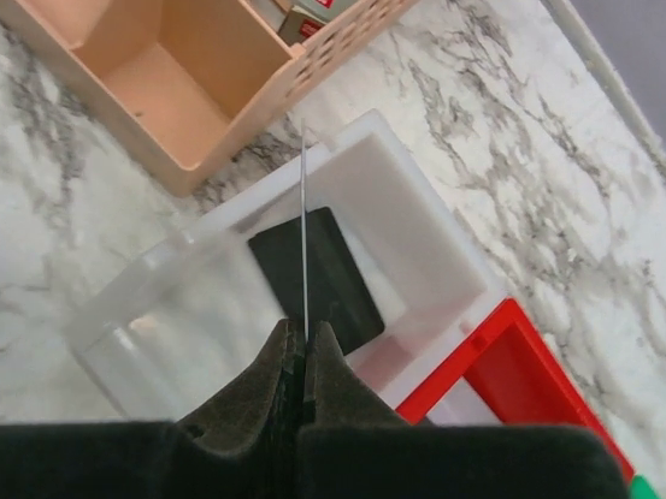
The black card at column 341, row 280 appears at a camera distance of 318 mm.
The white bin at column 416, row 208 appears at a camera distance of 274 mm.
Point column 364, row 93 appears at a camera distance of 366 mm.
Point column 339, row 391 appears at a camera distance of 89 mm.
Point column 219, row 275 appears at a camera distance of 297 mm.
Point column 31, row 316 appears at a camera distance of 257 mm.
